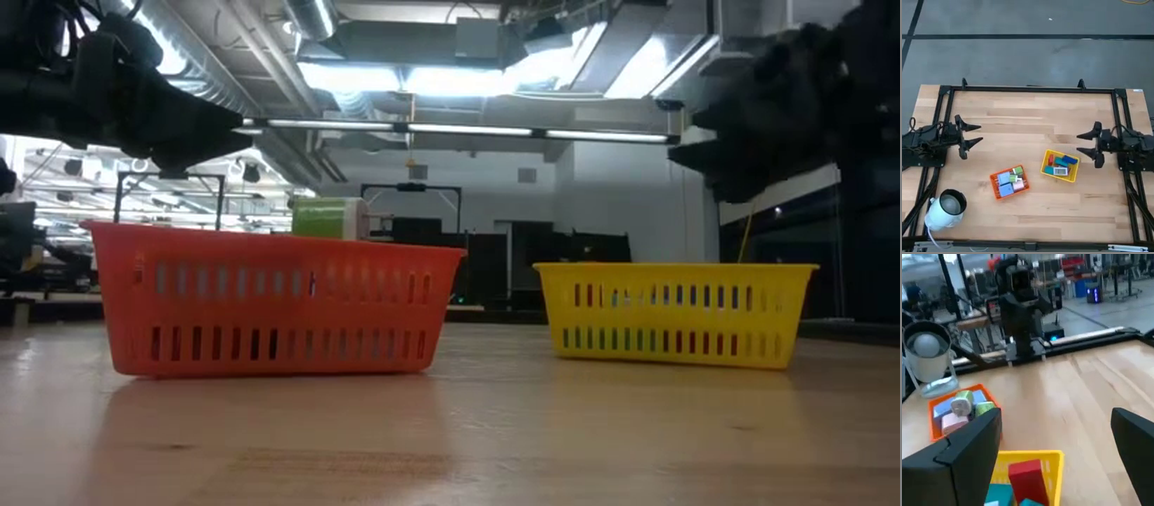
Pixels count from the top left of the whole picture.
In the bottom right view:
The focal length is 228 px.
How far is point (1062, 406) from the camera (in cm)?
44.6
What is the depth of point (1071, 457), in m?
0.320
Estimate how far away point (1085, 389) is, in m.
0.495
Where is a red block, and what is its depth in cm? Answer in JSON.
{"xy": [1026, 477], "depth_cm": 22.5}
